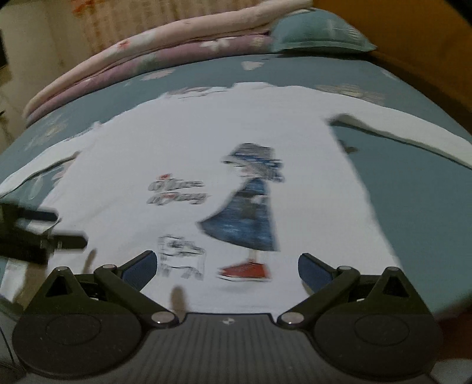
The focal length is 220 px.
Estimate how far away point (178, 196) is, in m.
0.224
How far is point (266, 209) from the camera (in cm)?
19.6
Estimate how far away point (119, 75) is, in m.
0.798
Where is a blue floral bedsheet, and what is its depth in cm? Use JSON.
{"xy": [413, 189], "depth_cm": 17.9}
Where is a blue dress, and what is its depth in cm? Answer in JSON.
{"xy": [250, 203], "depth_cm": 20.3}
